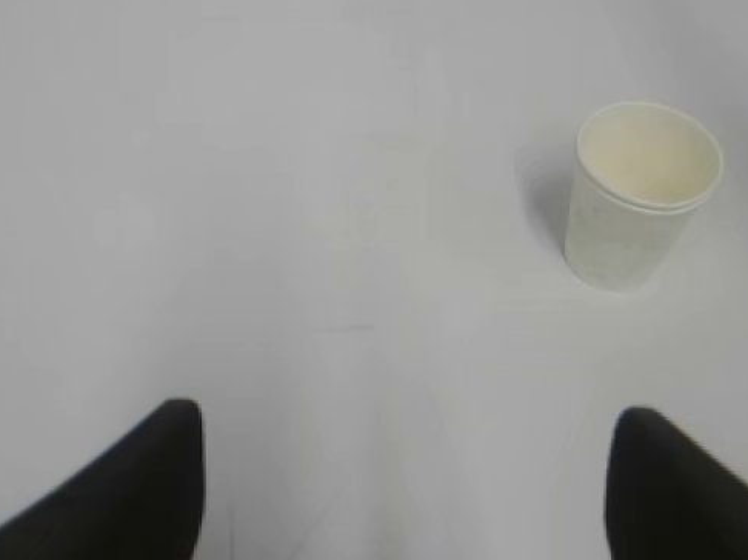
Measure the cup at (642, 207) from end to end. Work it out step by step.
Actual size ≈ 9.7 cm
Edges: (632, 288), (656, 105)
Size in the image = √((656 - 632)² + (288 - 105)²) = 185 px
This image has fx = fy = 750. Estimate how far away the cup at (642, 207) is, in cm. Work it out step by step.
Distance = focal length × actual size / size in the image = 750 × 9.7 / 185 = 39.3 cm
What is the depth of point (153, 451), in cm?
9.2
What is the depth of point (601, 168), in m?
0.39
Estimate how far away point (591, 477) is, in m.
0.34
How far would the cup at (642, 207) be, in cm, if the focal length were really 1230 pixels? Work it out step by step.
Distance = focal length × actual size / size in the image = 1230 × 9.7 / 185 = 64.5 cm
